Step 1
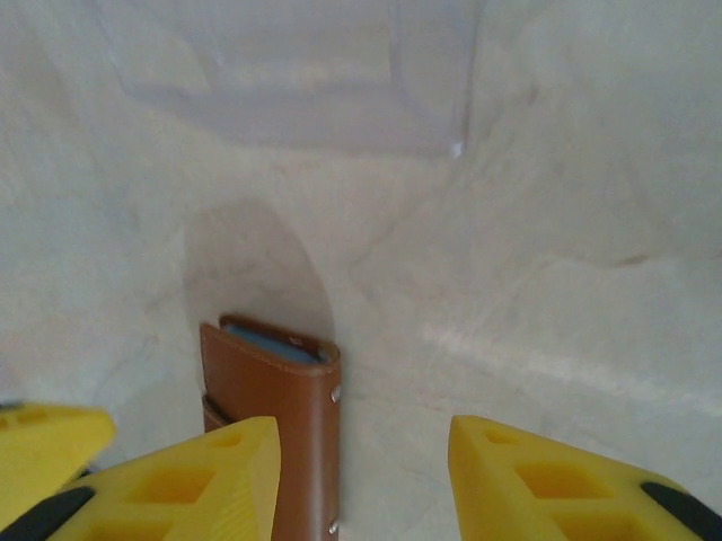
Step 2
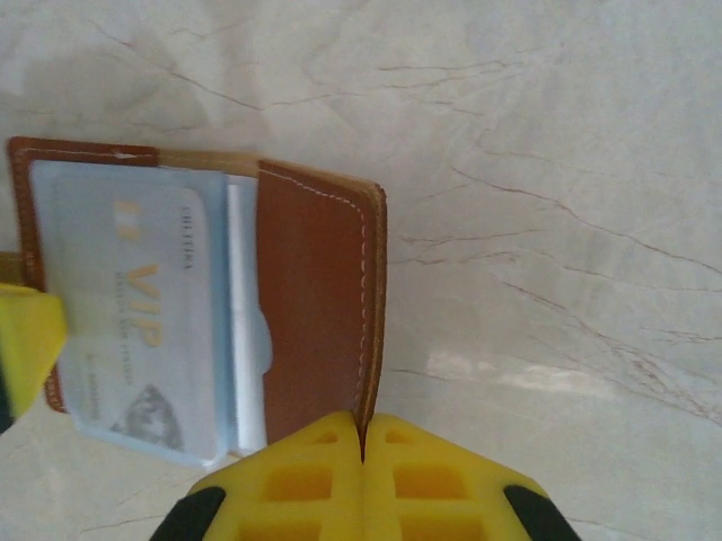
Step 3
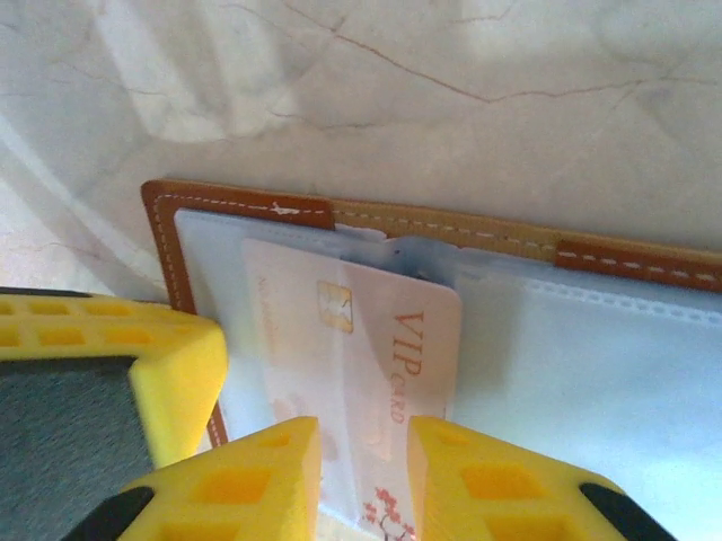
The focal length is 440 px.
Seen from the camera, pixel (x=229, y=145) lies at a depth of 10.2 centimeters.
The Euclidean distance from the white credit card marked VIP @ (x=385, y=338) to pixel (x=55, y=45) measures 11.2 centimeters.
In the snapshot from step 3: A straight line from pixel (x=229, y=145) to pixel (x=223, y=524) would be 7.7 centimeters long.
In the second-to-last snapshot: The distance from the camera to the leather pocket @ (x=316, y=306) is 12.4 centimeters.
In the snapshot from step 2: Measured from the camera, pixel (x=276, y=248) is 12.7 centimeters away.
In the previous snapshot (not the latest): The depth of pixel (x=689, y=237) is 10.4 centimeters.
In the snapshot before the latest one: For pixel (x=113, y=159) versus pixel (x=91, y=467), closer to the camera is pixel (x=113, y=159).
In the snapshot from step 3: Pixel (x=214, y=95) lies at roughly 9.7 centimeters from the camera.
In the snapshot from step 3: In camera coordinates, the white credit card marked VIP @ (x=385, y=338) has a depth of 9.5 centimeters.
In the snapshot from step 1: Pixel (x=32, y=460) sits 18.0 centimeters from the camera.
